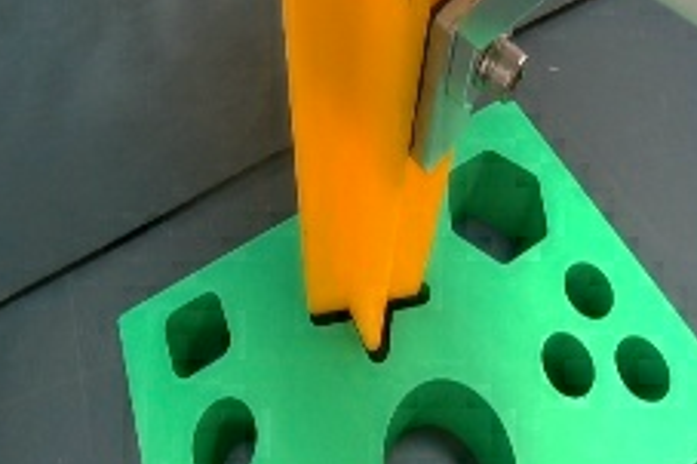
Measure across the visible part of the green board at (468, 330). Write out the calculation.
True span ≈ 25.4 cm
Opposite edges: (121, 330), (689, 330)
Apparent span = 689 - 121 = 568 px
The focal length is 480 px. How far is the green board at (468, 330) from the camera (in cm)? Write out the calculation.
Depth = focal length · true span / apparent span = 480 · 25.4 / 568 = 21.5 cm
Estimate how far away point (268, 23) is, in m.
0.312
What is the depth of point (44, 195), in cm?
27.9
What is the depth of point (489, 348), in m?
0.210
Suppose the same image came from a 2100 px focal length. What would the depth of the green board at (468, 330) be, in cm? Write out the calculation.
Depth = focal length · true span / apparent span = 2100 · 25.4 / 568 = 93.9 cm
